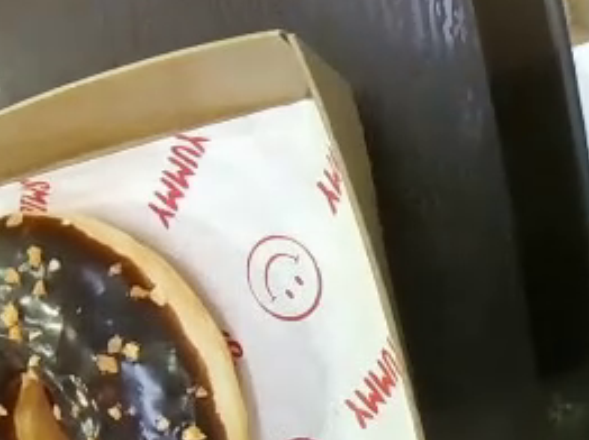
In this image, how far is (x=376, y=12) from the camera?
16.1cm

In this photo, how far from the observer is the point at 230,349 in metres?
0.16

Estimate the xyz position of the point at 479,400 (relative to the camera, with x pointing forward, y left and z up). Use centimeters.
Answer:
(16.7, -3.9, -3.8)

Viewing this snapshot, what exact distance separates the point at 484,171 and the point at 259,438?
70 mm

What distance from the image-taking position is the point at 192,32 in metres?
0.17

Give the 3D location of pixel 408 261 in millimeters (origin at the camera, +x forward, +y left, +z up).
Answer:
(166, -23, -8)

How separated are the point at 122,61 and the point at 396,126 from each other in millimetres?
63

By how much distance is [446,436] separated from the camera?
0.556 ft

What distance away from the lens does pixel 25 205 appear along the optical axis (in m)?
0.17

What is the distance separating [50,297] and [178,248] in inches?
1.07

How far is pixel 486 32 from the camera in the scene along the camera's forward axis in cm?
15.6

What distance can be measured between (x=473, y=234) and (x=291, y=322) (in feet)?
0.14

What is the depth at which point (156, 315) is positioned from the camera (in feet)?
0.48

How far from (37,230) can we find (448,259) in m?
0.08

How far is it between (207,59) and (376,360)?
0.207 ft

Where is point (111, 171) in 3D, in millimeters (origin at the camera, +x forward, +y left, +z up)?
(166, 38, 11)

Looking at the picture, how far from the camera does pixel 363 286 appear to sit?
0.494ft

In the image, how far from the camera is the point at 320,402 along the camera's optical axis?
15.5 cm
